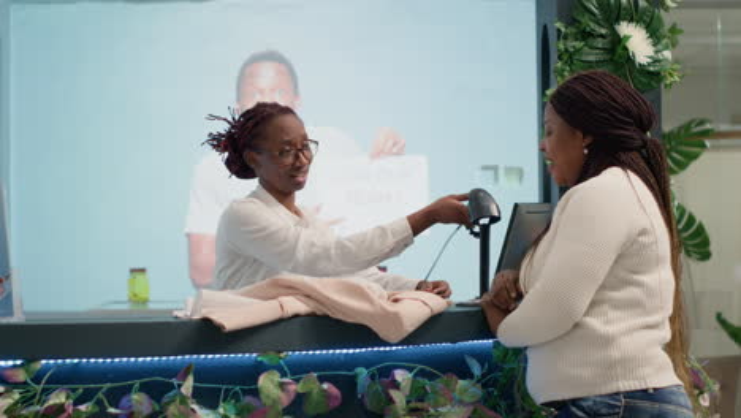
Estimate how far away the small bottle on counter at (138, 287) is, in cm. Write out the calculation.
Edge pixels: (138, 267), (138, 303)
Physical size ≈ 21.2 cm
Apparent size = 303 - 267 = 36 px
Focal length ≈ 950 px
Depth = focal length · physical size / apparent size = 950 · 21.2 / 36 = 559.4 cm
